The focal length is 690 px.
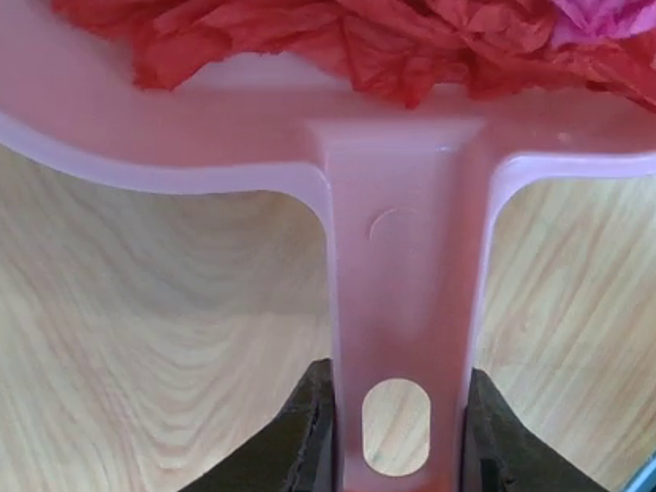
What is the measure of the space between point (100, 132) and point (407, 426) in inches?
5.11

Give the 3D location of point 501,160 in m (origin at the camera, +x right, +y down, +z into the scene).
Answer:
(0.026, -0.013, 0.102)

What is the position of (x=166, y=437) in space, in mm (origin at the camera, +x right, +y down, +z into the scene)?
(-44, 52, 190)

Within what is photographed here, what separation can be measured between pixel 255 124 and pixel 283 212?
0.036 meters

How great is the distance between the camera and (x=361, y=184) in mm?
108

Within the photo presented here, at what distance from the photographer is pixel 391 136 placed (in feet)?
0.349

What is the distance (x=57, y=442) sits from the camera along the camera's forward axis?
7.31 inches

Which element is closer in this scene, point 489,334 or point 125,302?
point 125,302

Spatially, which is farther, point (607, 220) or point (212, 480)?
point (607, 220)

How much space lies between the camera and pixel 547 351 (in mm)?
188

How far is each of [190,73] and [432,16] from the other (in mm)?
40

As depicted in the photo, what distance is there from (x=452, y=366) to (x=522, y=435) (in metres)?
0.021

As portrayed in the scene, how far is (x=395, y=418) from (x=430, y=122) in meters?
0.114

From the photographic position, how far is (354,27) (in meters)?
0.112

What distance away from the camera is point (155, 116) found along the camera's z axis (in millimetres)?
113

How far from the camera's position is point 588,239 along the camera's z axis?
0.162m

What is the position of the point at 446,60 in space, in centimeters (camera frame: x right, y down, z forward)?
(1.9, -3.0, 11.2)

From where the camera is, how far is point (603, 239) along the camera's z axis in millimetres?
163

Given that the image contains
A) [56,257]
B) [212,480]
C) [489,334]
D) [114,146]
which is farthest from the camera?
[489,334]

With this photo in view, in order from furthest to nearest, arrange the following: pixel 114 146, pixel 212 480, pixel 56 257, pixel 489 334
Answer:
pixel 489 334
pixel 56 257
pixel 114 146
pixel 212 480

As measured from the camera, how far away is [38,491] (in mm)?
198

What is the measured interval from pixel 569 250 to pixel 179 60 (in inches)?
3.99

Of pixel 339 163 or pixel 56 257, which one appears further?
pixel 56 257
